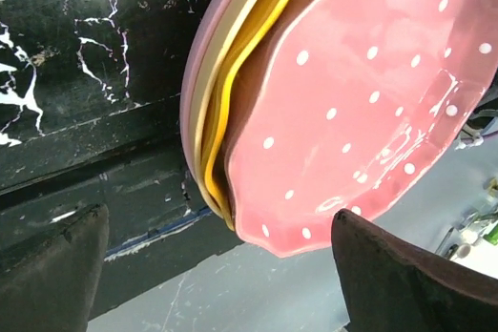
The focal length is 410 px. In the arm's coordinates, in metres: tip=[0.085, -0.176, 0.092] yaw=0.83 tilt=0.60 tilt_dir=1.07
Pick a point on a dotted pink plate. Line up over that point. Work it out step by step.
Dotted pink plate: pixel (367, 72)
Spot straight below the gripper: (126, 107)
Gap right in the picture ≈ 0.109 m
Gap up in the picture ≈ 0.009 m
Picture right, in the arm's axes = (cos(yaw), sin(yaw)) = (cos(0.83), sin(0.83)) = (0.675, 0.738)
Picture up, in the arm's axes = (-sin(yaw), cos(yaw)) = (-0.738, 0.675)
Move = gap right × picture right + gap up × picture up = 0.109 × (0.675, 0.738) + 0.009 × (-0.738, 0.675) = (0.067, 0.087) m
Goal = tip + move = (0.085, -0.176) + (0.067, 0.087) = (0.152, -0.089) m
Distance to move = √(0.067² + 0.087²) = 0.110 m
Lined up already (within 0.02 m)? 0.110 ≥ 0.02, so no
